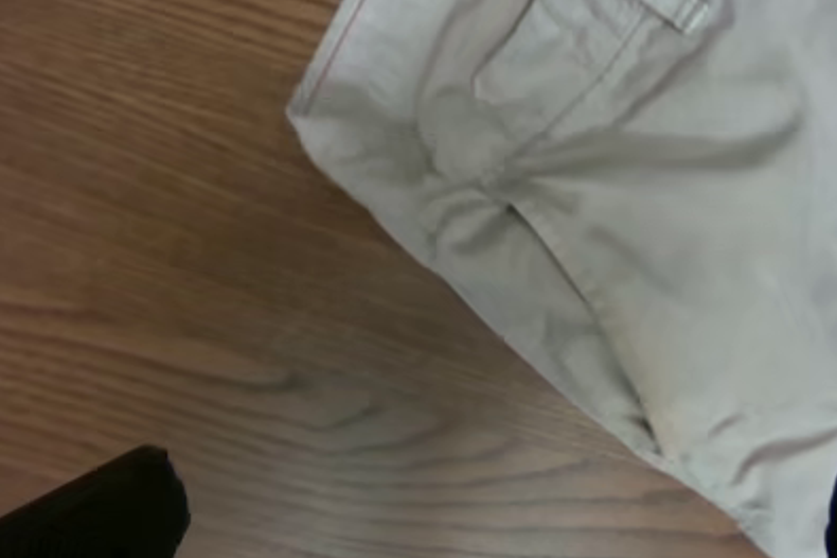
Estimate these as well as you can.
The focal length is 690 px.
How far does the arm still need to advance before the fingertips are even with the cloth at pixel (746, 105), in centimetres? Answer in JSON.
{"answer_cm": 20.3}

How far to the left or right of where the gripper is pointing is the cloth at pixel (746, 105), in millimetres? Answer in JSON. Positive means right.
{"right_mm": 97}

